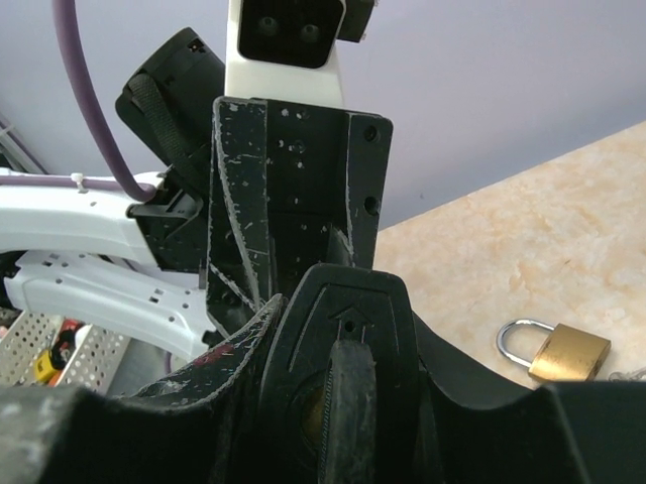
Operator: Range to the spot at pixel x=278, y=28? Reply in plain English.
Robot: I'd say 0.190 meters.
Operator: Looking at this photo, what's the depth of the spot at pixel x=387, y=260? Reply in plain English.
Robot: About 0.638 meters from the camera.
Operator: Estimate the real-world distance between the spot at pixel x=236, y=157 and the spot at pixel x=446, y=211. Reply in plain English.
Robot: Approximately 0.535 meters.
